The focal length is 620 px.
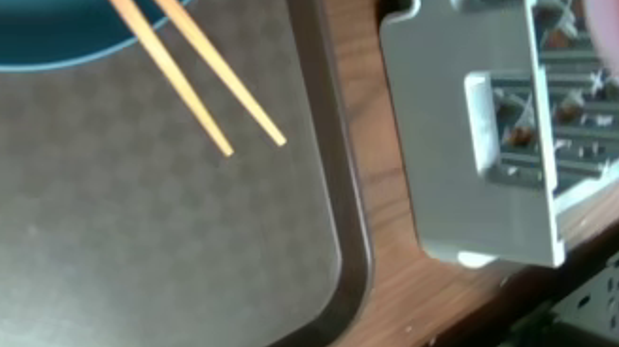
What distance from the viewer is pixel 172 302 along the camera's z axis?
1.041 ft

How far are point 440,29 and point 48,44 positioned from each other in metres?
0.204

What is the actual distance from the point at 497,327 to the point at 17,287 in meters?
0.337

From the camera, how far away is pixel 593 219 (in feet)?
1.738

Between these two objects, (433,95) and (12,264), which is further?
(433,95)

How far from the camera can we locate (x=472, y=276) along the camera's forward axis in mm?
455

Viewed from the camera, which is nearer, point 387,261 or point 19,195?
point 19,195

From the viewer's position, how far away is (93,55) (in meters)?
0.230

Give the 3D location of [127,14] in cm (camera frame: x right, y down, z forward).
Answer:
(-7.0, -6.1, 23.1)

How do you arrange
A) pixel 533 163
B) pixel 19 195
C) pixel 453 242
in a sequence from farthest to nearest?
pixel 453 242 > pixel 533 163 > pixel 19 195

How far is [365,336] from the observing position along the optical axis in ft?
1.323

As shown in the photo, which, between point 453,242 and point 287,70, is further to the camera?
point 453,242

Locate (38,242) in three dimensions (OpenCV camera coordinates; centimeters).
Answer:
(-12.6, 3.2, 27.5)

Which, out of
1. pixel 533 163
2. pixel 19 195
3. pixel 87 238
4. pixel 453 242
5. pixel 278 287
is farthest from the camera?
pixel 453 242

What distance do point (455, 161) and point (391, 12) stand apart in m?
0.098

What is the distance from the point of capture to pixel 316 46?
337 millimetres

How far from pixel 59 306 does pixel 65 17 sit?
13.4 centimetres

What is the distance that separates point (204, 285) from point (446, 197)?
157mm

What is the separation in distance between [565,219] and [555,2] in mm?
175

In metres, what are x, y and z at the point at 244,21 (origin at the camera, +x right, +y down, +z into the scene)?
(-0.035, -0.080, 0.320)

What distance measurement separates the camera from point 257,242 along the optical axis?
343 mm

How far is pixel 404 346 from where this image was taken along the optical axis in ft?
1.394

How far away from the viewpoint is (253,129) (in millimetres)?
331
